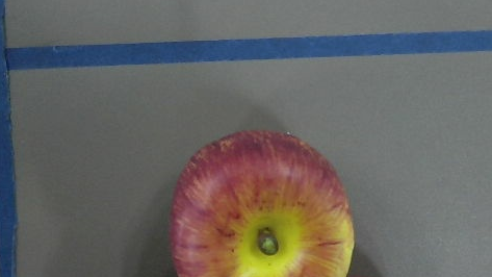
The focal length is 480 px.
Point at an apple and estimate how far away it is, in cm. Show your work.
Location: (261, 217)
Opposite edges: (169, 230), (348, 200)
Span in the image = sqrt((348 - 169)^2 + (230 - 200)^2) = 181 px
Real span ≈ 6.1 cm
Distance = focal length * real span / span in the image = 480 * 6.1 / 181 = 16.2 cm
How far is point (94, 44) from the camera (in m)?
0.211
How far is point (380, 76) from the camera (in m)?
0.219
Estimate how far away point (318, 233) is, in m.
0.159
